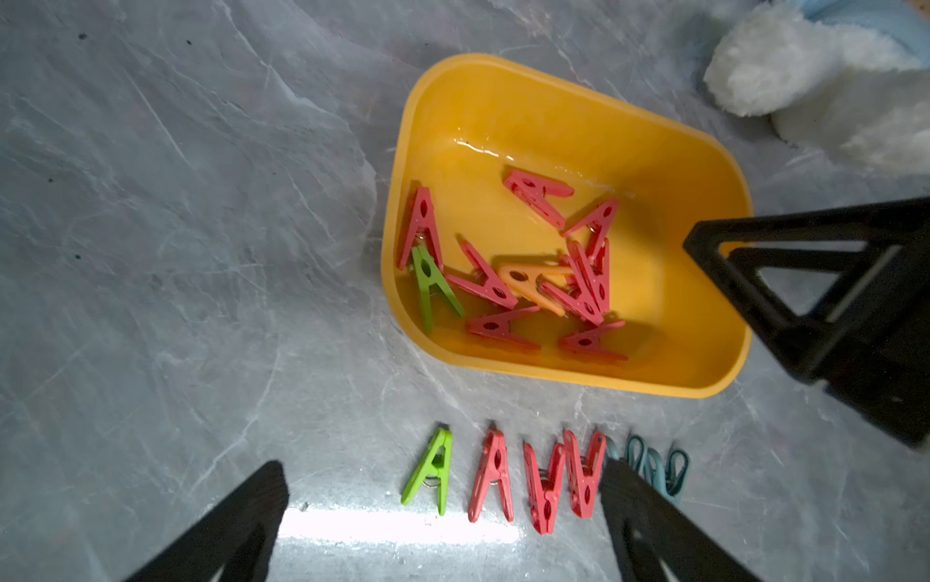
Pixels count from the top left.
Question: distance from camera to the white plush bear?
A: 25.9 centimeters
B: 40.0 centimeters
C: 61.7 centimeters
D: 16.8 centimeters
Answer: A

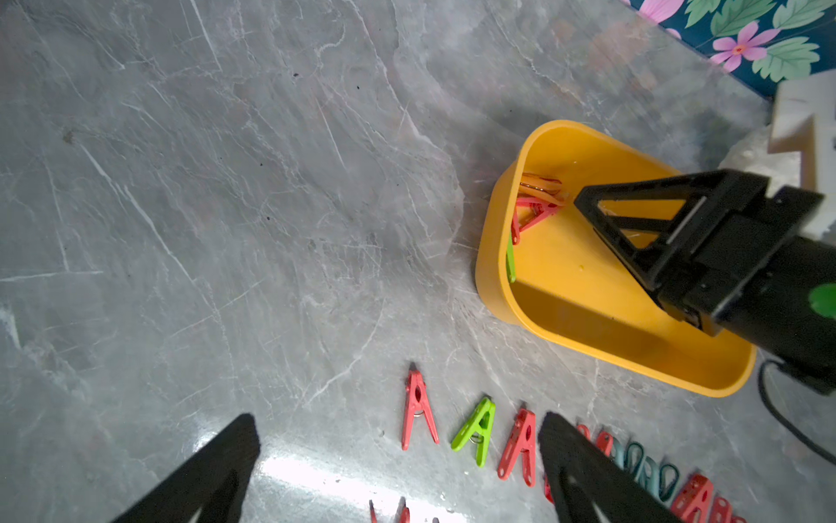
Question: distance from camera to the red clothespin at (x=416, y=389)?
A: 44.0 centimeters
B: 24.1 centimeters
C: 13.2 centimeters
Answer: B

